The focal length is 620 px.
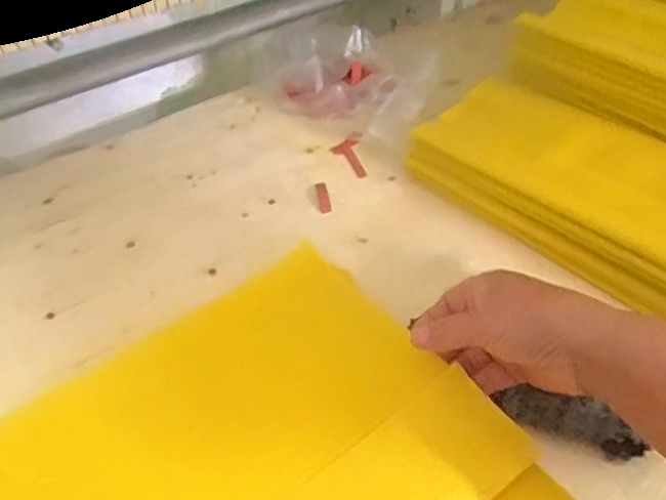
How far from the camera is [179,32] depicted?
75.9 centimetres

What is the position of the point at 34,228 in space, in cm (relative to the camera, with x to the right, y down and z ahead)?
(-28.9, -2.0, 60.2)

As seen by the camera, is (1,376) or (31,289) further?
(31,289)

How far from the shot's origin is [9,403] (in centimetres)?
45.8

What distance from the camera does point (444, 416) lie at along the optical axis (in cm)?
38.3

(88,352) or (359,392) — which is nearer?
(359,392)

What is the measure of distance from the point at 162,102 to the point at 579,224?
1.796 feet

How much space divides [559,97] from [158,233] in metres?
0.42

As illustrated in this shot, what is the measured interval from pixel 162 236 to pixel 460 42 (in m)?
0.54

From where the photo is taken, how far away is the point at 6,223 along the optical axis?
60.7 cm

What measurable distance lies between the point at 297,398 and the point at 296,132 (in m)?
0.39

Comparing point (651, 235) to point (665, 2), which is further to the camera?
point (665, 2)

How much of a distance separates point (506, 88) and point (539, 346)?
375mm

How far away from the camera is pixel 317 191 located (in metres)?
0.63

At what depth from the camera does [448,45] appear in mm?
912

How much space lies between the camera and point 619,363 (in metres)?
0.32

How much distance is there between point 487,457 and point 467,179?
291 mm

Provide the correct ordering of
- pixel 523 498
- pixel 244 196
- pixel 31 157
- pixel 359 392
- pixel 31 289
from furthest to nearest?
pixel 31 157 > pixel 244 196 > pixel 31 289 > pixel 359 392 > pixel 523 498

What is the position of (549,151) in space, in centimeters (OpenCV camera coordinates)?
(20.5, -9.3, 58.8)

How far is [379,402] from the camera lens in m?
0.40

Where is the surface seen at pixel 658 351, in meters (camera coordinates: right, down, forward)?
(0.166, 0.052, 0.317)

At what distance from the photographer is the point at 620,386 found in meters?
0.33

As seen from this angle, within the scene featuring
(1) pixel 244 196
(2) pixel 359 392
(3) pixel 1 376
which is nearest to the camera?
(2) pixel 359 392
